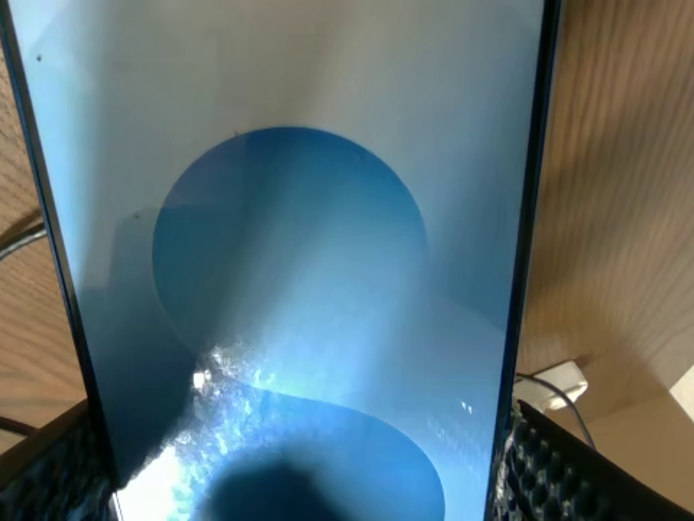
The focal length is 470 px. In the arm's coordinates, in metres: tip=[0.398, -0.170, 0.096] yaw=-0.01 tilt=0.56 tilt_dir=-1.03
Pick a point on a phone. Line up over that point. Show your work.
Phone: pixel (286, 145)
Going straight down, the gripper lands at: (303, 427)
Gap right in the image ≈ 0.003 m
Gap up in the image ≈ 0.055 m
Image right, in the arm's axes = (cos(yaw), sin(yaw)) = (cos(-0.01), sin(-0.01)) = (1.000, -0.010)
Image up, in the arm's axes = (-sin(yaw), cos(yaw)) = (0.010, 1.000)
Move = gap right × image right + gap up × image up = 0.003 × (1.000, -0.010) + 0.055 × (0.010, 1.000) = (0.004, 0.055) m
Goal = tip + move = (0.398, -0.170) + (0.004, 0.055) = (0.402, -0.115) m
Length of the move = √(0.004² + 0.055²) = 0.055 m
Lined up before moving (within 0.02 m)? 0.055 ≥ 0.02, so no
